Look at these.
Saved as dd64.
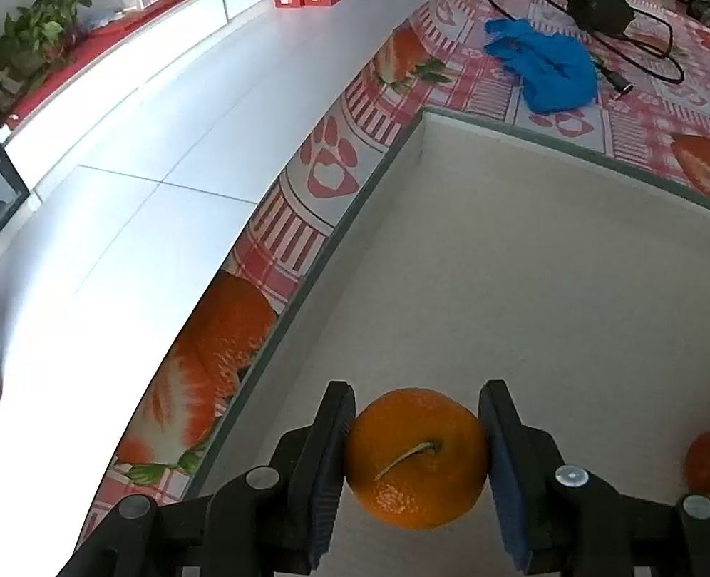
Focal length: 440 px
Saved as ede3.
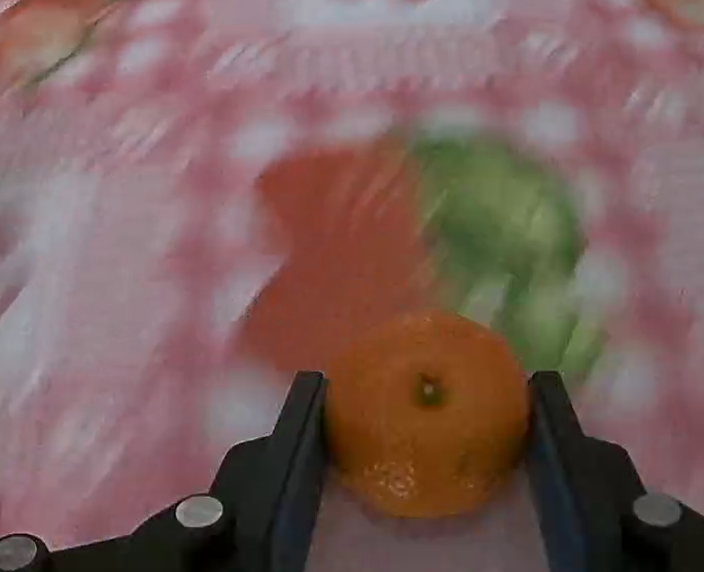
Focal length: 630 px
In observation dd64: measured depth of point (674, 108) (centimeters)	27
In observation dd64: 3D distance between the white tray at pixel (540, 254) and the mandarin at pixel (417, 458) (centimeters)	14
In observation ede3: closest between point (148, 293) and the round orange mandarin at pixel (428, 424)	round orange mandarin at pixel (428, 424)
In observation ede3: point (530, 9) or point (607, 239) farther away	point (530, 9)
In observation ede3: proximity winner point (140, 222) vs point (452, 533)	point (452, 533)
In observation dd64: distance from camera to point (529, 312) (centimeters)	17
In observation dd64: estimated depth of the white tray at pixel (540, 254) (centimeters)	19
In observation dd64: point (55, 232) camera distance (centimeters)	105
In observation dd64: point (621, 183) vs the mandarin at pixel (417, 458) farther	point (621, 183)
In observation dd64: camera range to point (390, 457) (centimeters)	9
